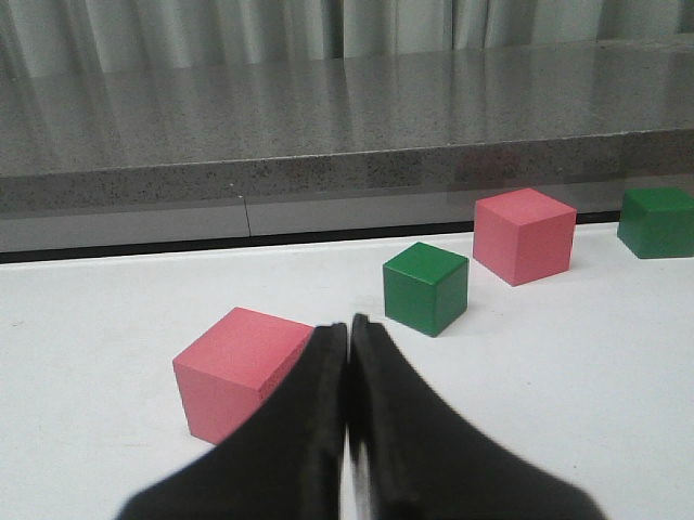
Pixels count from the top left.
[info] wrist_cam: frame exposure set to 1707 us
(1) I'd like the distance from the camera to the pink cube at [233, 369]. Measure in cm. Round it. Use a full sentence.
Solution: From the lens, the pink cube at [233, 369] is about 29 centimeters away.
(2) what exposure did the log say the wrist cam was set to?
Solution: the log says the exposure was set to 1707 us.
(3) How far is the green cube at [425, 286] from where the picture was taken, in cm? Round it. Use a full sentence.
Solution: The camera sees the green cube at [425, 286] at a depth of 38 centimeters.
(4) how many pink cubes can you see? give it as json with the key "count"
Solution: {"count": 2}
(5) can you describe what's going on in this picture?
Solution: some plain pink and green cubes are spread out on a white surface, with dark gripper fingers poking in from the bottom. behind them there's a raised grey speckled slab, with something pale and ridged at the very back.
(6) Measure the pink cube at [233, 369] to the green cube at [425, 286], straight line. Measure in cm. Round it. Use a full sentence.
Solution: In the real scene, the pink cube at [233, 369] and the green cube at [425, 286] are separated by 15 centimeters, point to point.
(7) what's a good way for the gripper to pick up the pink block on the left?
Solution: open the fingers, line them up with two opposite flat sides, and squeeze gently before lifting.
